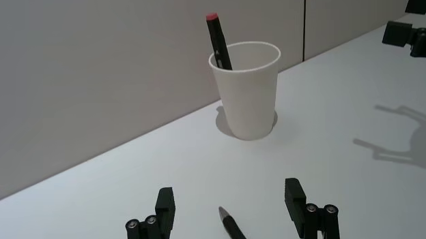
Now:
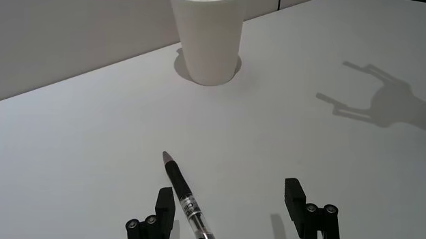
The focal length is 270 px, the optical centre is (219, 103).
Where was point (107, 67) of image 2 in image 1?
[158, 129]
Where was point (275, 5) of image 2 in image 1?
[300, 56]
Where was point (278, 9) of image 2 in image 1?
[303, 60]
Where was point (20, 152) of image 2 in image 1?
[94, 213]
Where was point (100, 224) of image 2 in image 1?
out of view
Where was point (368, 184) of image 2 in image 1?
[420, 229]
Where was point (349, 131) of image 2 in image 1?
[392, 174]
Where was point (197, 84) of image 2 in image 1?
[239, 139]
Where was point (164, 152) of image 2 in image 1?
[220, 208]
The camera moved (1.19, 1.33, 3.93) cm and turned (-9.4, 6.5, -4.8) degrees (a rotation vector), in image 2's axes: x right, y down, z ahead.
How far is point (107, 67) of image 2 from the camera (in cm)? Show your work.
Same point in image 1: (158, 129)
Lens distortion: small
With the camera's turn undone = (158, 129) rotated by (9.4, -6.5, 4.8) degrees = (125, 78)
Disparity in x = 125 - 107 = 18 px
Pixels from centre = 125 - 219 = -94 px
Depth = (focal length * move right - pixels from centre * move ahead) / disparity = (270 * 1.19 - (-94) * 3.93) / 18 = (321.3 - (-369.42)) / 18 = 690.72 / 18 = 38.4 cm
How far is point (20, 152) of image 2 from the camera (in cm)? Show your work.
Same point in image 1: (94, 213)
Lens distortion: small
With the camera's turn undone = (94, 213) rotated by (9.4, -6.5, 4.8) degrees = (55, 157)
Disparity in x = 55 - 20 = 35 px
Pixels from centre = 55 - 219 = -164 px
Depth = (focal length * move right - pixels from centre * move ahead) / disparity = (270 * 1.19 - (-164) * 3.93) / 35 = (321.3 - (-644.52)) / 35 = 965.82 / 35 = 27.6 cm
